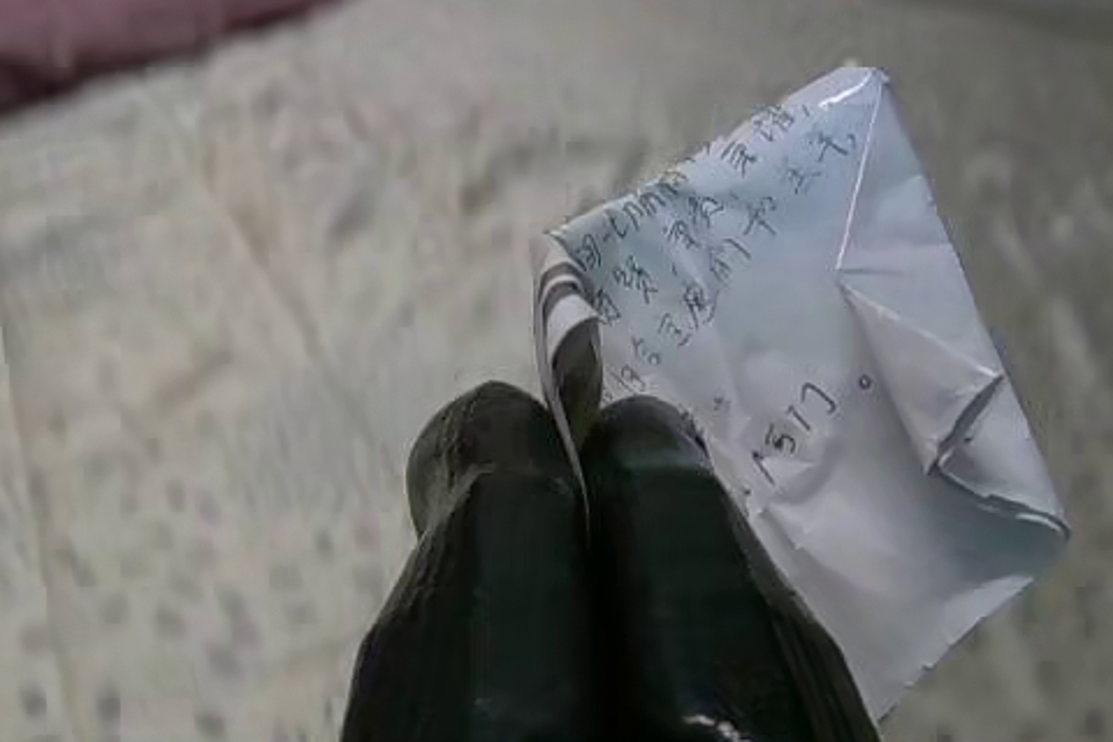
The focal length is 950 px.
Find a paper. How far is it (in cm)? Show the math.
Position in the image: (777, 286)
Opposite edges: (685, 163), (903, 690)
Span in pixels = sqrt((903 - 685)^2 + (690 - 163)^2) = 570 px
Physical span ≈ 7.2 cm
Depth = focal length * physical span / span in pixels = 950 * 7.2 / 570 = 12.0 cm
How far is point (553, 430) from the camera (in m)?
0.095
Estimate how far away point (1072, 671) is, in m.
0.270
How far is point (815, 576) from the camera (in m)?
0.117
